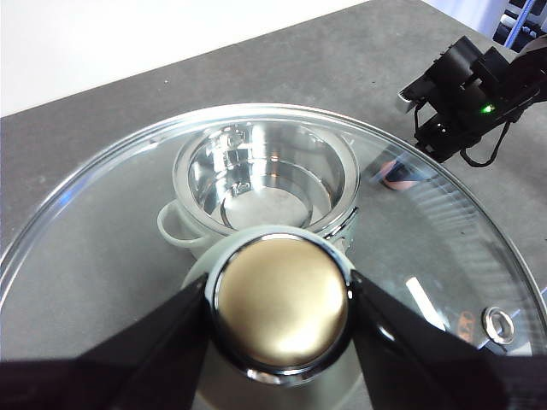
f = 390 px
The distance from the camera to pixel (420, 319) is 94 mm.
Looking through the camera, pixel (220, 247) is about 128 mm away.
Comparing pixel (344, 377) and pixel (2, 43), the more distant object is pixel (2, 43).
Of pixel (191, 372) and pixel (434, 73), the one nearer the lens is pixel (191, 372).
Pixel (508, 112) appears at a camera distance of 462 mm.
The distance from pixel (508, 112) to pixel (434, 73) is 99 mm.
